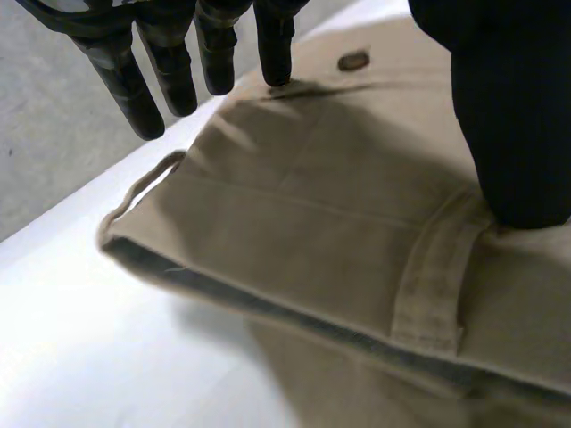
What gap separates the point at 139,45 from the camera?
0.562 meters

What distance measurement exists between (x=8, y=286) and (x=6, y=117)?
251 millimetres

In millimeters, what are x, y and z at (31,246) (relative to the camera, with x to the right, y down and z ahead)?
(-368, 43, 501)

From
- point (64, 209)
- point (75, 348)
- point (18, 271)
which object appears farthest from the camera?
point (64, 209)

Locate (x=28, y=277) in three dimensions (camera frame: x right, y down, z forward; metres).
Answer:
(-0.332, 0.078, 0.446)

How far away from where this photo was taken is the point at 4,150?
1.712 feet

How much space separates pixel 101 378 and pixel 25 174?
1.327ft

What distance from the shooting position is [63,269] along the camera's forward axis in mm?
432

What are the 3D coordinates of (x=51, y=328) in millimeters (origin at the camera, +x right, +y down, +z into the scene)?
(-247, 118, 365)

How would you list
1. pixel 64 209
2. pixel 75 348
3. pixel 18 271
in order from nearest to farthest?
pixel 75 348 < pixel 18 271 < pixel 64 209

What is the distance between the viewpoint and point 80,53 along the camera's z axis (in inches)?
20.81

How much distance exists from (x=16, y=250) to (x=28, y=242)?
0.019m

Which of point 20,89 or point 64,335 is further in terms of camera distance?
point 20,89

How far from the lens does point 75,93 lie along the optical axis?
541mm

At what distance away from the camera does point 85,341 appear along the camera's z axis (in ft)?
1.103

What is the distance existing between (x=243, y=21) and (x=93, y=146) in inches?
13.45

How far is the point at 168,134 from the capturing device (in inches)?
23.57

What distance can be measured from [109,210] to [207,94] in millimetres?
281

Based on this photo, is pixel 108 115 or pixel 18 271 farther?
pixel 108 115

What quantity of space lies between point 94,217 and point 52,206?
5.38 inches

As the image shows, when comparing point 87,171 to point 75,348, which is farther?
point 87,171

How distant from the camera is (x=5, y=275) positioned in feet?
1.530

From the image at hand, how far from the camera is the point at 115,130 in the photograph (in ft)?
1.920
